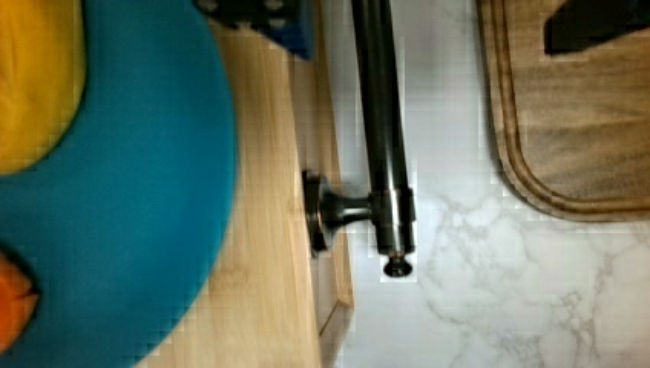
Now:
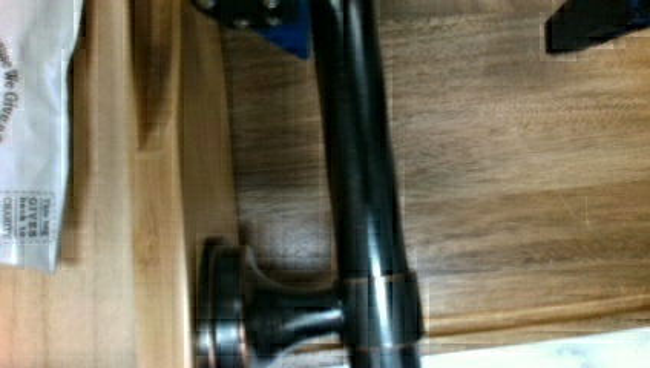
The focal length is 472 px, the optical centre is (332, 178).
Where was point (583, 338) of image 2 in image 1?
out of view
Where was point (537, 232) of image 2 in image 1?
out of view
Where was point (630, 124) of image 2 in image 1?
out of view
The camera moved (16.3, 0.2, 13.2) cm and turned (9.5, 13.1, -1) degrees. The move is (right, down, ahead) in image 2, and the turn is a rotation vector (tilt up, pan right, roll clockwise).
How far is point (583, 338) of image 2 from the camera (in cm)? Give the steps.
Same point in image 1: out of view, so can't triangulate
Depth ≈ 21.6 cm
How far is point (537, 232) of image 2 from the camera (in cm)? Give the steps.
Same point in image 1: out of view, so can't triangulate
Depth ≈ 21.4 cm
